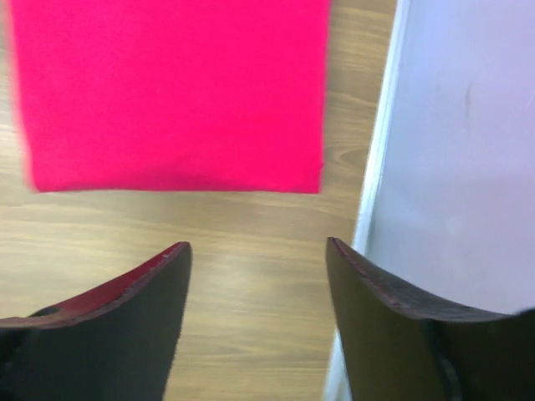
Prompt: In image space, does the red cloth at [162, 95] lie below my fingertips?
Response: no

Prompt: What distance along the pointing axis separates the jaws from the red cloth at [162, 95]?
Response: 6.4 inches

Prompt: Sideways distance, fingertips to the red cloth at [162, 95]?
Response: left by 3.2 inches

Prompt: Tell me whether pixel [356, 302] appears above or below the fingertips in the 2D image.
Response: below

